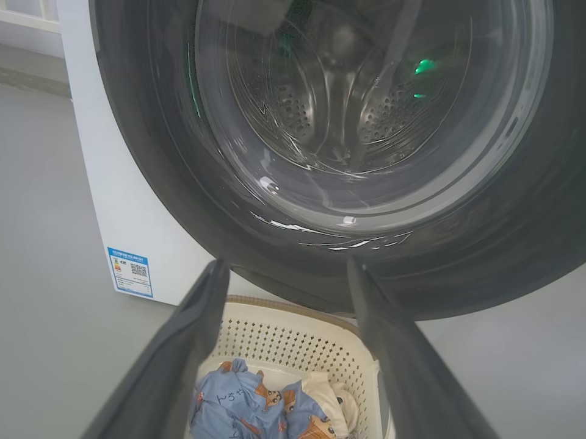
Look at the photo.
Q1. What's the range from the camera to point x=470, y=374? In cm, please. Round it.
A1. That's 59 centimeters.

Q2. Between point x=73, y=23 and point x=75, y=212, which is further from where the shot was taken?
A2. Point x=75, y=212, it's more distant.

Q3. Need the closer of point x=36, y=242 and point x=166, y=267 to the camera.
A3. The nearer one is point x=166, y=267.

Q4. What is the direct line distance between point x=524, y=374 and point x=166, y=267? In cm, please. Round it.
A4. 74 centimeters

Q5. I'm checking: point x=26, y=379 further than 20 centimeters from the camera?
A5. yep

